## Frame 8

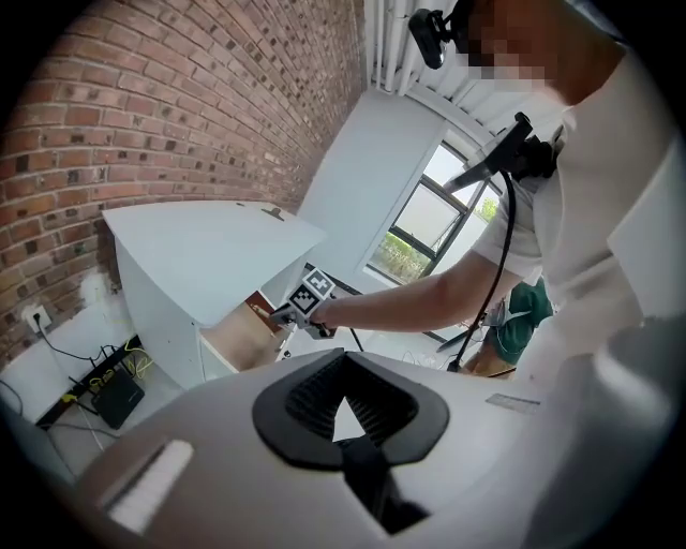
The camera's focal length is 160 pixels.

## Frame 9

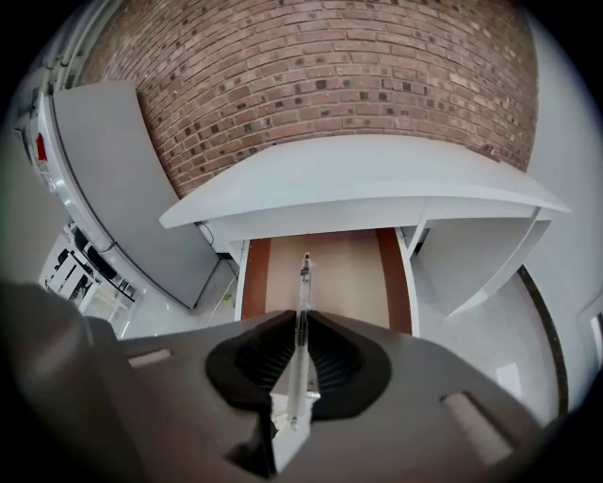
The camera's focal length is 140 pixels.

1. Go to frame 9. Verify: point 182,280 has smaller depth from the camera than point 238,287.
no
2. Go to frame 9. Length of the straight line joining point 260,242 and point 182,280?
about 88 cm
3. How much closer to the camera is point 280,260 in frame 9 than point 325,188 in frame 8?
165 cm
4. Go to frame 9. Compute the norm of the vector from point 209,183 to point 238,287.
about 20 cm
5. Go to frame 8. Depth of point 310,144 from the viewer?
about 137 cm
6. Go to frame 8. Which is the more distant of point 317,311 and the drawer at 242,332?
the drawer at 242,332
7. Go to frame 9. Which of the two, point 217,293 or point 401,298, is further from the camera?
point 217,293
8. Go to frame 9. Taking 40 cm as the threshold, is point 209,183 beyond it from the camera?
no
